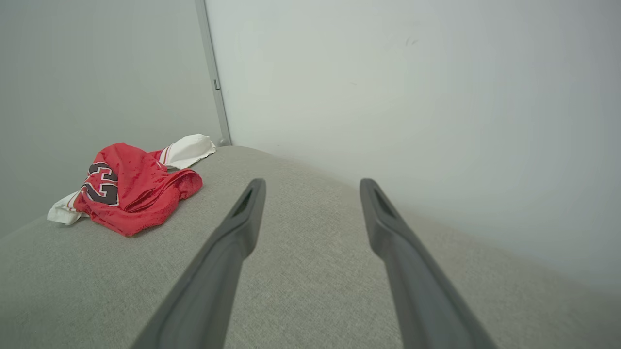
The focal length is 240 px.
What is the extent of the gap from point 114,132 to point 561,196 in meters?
1.025

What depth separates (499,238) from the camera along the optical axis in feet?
1.518

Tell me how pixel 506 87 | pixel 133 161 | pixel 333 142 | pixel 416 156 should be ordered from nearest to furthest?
pixel 506 87 → pixel 133 161 → pixel 416 156 → pixel 333 142

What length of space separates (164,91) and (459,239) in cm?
84.6

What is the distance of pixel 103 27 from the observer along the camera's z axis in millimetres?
562

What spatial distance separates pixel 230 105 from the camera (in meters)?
0.885

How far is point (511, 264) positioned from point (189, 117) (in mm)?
908

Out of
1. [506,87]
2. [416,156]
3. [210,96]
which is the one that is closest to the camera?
[506,87]

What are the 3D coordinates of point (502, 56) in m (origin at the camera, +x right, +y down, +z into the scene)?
(0.311, -0.186, 0.367)

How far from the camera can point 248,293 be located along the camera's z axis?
25.3cm

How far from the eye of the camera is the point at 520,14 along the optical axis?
13.21 inches

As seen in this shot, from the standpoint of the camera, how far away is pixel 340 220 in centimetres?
36.5

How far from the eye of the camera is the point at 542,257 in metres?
0.425

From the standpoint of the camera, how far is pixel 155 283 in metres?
0.263

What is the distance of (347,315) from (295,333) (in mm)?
54

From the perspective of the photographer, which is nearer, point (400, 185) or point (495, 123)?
point (495, 123)

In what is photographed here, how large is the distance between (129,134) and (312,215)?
0.645 m

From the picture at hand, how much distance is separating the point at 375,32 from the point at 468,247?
1.404 feet

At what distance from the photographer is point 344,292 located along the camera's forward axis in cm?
25.7

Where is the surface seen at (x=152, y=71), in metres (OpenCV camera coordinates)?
(-0.461, -0.296, 0.682)

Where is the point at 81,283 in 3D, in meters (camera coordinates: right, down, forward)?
(-0.270, 0.134, 0.267)

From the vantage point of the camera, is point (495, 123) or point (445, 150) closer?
point (495, 123)

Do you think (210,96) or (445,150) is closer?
(445,150)
